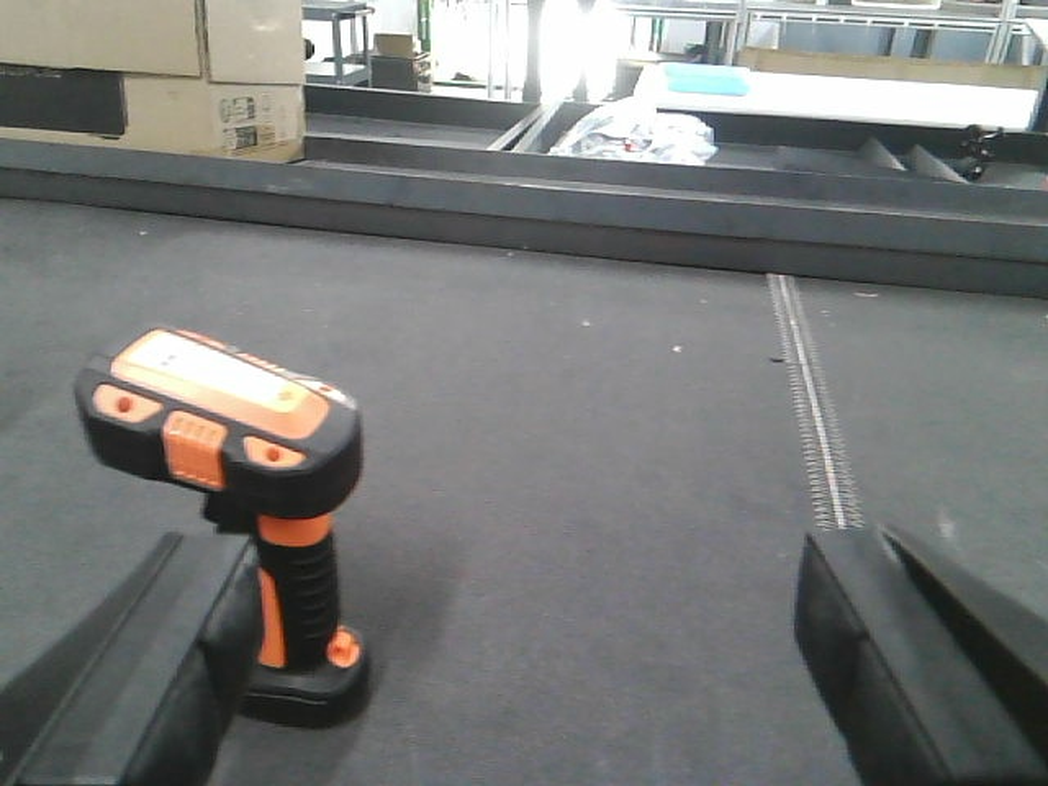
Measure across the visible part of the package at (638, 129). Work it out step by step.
True size ~ 27.5 cm
Edges: (575, 125), (712, 135)
Apparent size = sqrt((712 - 575)**2 + (135 - 125)**2) = 137 px
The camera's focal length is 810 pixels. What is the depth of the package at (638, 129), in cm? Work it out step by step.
Distance = focal length * true size / apparent size = 810 * 27.5 / 137 = 162.6 cm
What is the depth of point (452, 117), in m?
1.795
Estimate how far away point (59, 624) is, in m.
0.438
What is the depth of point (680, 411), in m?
0.648
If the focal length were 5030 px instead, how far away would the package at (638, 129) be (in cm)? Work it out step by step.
Distance = focal length * true size / apparent size = 5030 * 27.5 / 137 = 1009.7 cm
